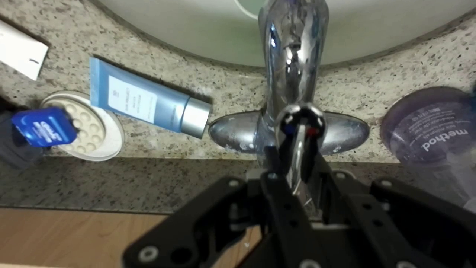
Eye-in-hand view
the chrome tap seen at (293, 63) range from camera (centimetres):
16
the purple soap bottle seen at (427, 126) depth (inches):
9
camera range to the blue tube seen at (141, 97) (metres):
0.25
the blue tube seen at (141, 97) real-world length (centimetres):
12
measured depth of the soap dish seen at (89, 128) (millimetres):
291
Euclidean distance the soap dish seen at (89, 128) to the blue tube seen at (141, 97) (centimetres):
8
